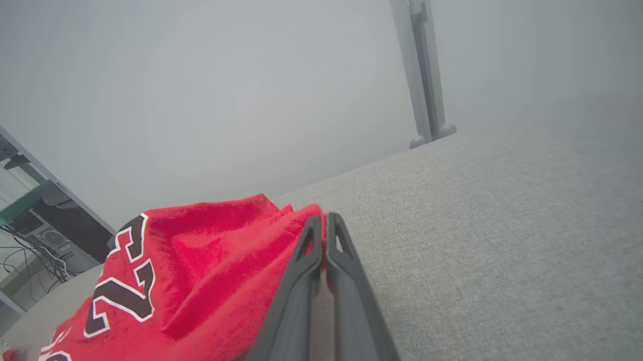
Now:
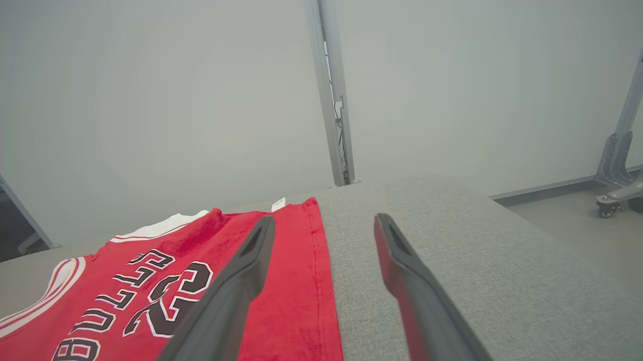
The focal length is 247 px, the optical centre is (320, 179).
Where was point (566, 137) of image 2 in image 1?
out of view
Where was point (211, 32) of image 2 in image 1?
out of view
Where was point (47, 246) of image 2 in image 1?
hidden
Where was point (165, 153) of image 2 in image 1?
[217, 132]
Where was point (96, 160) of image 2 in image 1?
[149, 152]
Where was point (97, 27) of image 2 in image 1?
out of view
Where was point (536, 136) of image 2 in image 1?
out of view
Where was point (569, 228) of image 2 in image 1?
out of view
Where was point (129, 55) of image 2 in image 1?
[150, 16]
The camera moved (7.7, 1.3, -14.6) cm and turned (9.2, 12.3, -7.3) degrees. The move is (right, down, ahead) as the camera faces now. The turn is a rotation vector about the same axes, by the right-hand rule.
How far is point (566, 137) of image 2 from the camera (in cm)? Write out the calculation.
Same point in image 1: out of view, so can't triangulate
Depth by eye ~ 79.7 cm
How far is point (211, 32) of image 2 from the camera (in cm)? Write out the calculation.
Same point in image 1: out of view, so can't triangulate
Depth by eye ~ 57.4 cm
